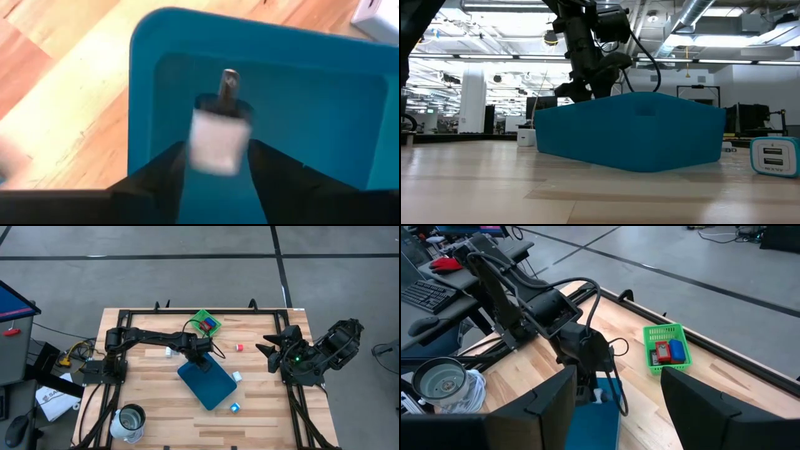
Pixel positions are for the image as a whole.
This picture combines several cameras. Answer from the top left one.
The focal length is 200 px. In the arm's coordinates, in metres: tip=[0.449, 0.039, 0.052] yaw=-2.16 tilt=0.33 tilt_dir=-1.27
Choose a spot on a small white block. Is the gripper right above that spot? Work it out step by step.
Small white block: pixel (217, 137)
Going straight down, the gripper lands at: (219, 149)
Offset right in the image ≈ -0.004 m
Offset up in the image ≈ 0.009 m
Image right, in the arm's axes = (cos(yaw), sin(yaw)) = (cos(-2.16), sin(-2.16)) = (-0.556, -0.831)
Image up, in the arm's axes = (-sin(yaw), cos(yaw)) = (0.831, -0.556)
Move = offset right × image right + offset up × image up = -0.004 × (-0.556, -0.831) + 0.009 × (0.831, -0.556) = (0.010, -0.002) m
New position = tip + move = (0.449, 0.039) + (0.010, -0.002) = (0.459, 0.037) m
Length of the move = √(0.010² + (-0.002)²) = 0.010 m
Lined up (within 0.02 m)? 0.010 < 0.02, so yes
